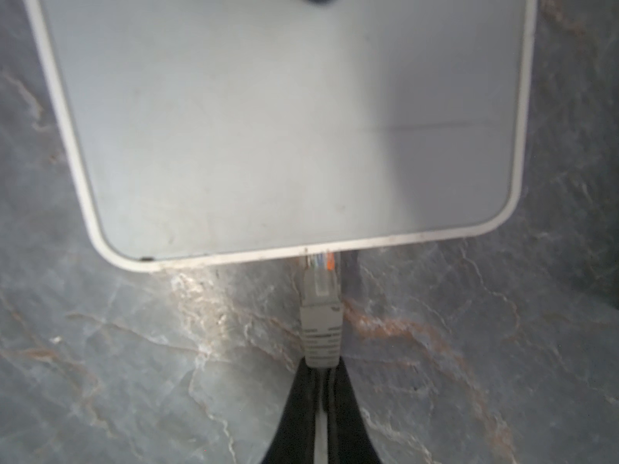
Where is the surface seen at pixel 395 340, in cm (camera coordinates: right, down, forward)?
(3.2, 3.8, 9.8)

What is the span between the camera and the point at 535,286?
0.312ft

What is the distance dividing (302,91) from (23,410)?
138 millimetres

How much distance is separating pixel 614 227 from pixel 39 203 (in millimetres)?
191

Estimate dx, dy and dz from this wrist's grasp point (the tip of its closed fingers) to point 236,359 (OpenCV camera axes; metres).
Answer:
(-0.028, -0.004, 0.000)

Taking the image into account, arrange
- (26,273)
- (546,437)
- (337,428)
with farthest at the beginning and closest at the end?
(546,437) > (26,273) > (337,428)

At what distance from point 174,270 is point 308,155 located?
0.055 metres

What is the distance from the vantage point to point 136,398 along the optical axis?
0.322 ft

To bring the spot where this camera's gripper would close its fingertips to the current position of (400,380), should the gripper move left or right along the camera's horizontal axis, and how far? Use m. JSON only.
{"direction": "right", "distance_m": 0.033}

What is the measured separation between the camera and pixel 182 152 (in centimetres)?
7.3

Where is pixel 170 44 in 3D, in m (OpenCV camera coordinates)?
(-0.035, -0.044, 0.066)

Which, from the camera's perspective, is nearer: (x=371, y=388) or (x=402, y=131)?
(x=402, y=131)

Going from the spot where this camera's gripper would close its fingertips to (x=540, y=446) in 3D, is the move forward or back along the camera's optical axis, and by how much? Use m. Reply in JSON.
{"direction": "forward", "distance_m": 0.019}

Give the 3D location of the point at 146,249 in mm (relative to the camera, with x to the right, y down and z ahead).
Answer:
(-50, 5, 83)

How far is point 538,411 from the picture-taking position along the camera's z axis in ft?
0.360

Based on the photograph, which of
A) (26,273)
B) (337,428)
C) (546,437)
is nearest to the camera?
(337,428)

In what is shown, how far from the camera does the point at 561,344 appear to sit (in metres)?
0.102

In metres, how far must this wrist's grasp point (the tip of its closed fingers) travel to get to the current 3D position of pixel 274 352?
0.016

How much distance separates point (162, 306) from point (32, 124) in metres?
0.060

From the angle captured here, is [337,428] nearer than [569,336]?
Yes

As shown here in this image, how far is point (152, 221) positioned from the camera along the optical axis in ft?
0.263

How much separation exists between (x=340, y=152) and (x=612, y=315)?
4.92 inches

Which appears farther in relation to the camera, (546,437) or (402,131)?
(546,437)

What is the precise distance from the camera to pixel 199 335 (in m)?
0.093

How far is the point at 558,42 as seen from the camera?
75 mm

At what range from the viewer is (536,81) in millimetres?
78

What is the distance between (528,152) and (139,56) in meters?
0.118
